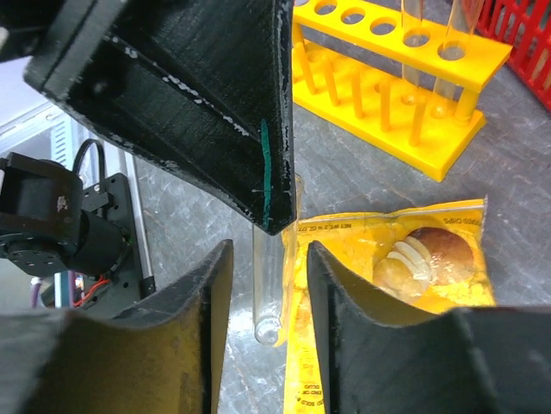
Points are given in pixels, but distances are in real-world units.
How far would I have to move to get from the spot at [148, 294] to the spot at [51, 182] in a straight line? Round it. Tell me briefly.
I'd say 0.15 m.
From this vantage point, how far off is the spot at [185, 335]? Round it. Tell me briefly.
That's 0.07 m.
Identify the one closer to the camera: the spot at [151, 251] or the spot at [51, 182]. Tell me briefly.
I'd say the spot at [51, 182].
